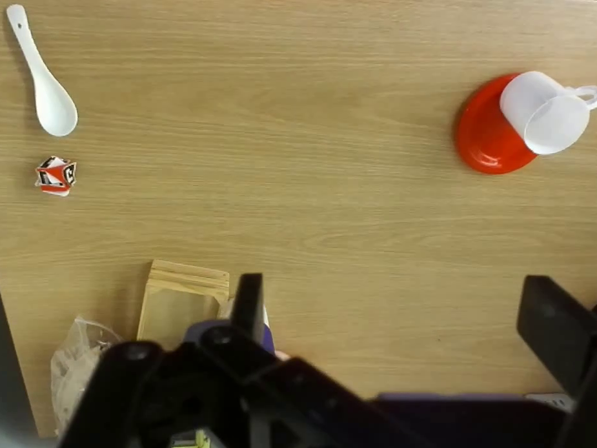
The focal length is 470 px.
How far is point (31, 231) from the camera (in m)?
0.644
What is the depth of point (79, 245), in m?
0.661
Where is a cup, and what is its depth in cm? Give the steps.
Location: (546, 108)
Edge pixels: (510, 82), (584, 131)
Size in the image = √((584 − 510)² + (131 − 82)²) = 89 px
Actual size ≈ 10.6 cm
Depth = focal length × actual size ÷ size in the image = 470 × 10.6 ÷ 89 = 56.0 cm
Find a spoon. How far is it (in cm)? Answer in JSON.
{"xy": [55, 104], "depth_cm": 55.8}
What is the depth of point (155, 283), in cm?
65.6
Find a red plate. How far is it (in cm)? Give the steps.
Location: (491, 148)
Edge pixels: (482, 87), (501, 173)
Size in the image = √((501 − 482)² + (173 − 87)²) = 88 px
Actual size ≈ 12.5 cm
Depth = focal length × actual size ÷ size in the image = 470 × 12.5 ÷ 88 = 66.8 cm
